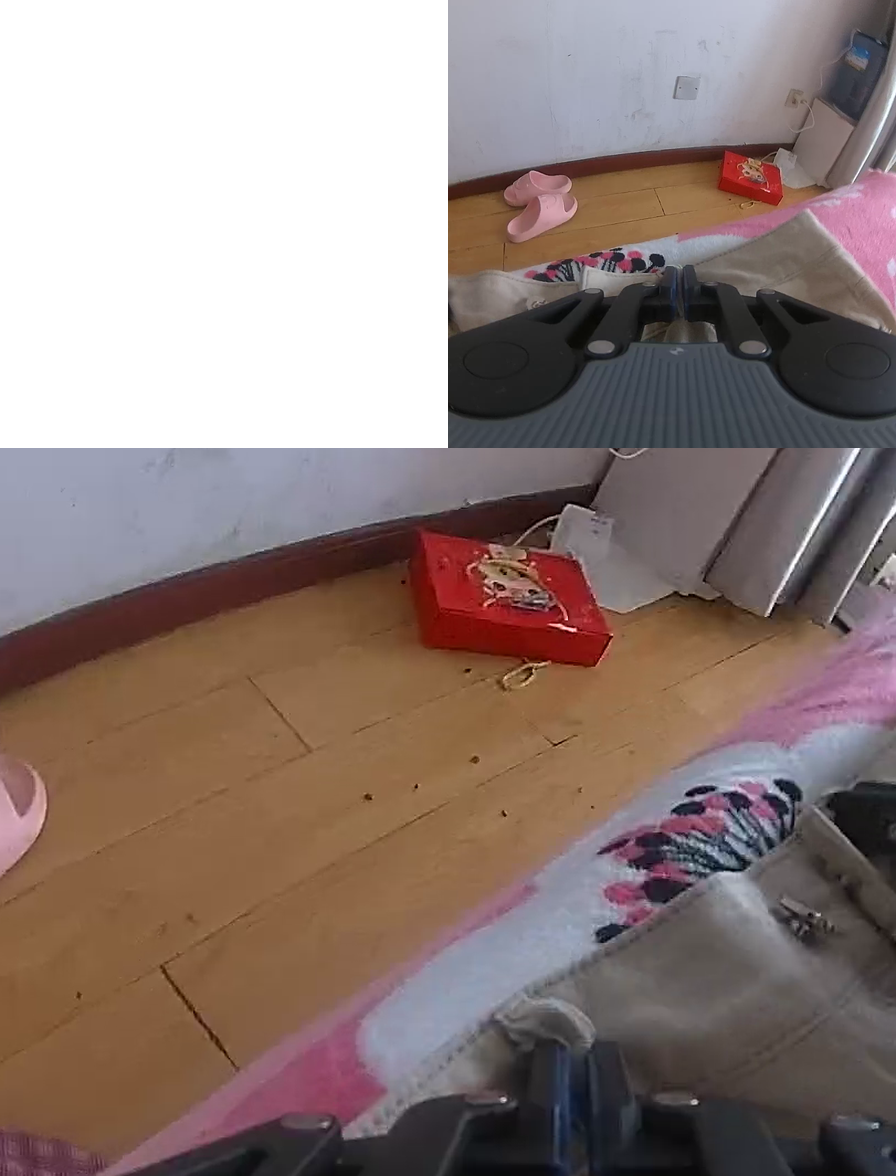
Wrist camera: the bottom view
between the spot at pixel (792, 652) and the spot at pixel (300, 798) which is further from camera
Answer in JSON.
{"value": "spot at pixel (792, 652)"}
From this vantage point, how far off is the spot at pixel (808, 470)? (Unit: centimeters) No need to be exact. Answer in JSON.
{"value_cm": 110}
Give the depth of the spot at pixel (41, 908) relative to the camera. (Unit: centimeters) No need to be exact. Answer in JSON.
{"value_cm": 66}
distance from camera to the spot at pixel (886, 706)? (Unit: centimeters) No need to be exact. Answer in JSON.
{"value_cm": 30}
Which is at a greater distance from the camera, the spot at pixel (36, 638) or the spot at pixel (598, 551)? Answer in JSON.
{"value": "spot at pixel (598, 551)"}
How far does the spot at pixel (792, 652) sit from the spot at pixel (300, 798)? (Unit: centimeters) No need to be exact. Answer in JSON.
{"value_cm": 93}
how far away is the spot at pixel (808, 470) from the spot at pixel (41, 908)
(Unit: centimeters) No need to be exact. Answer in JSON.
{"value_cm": 117}
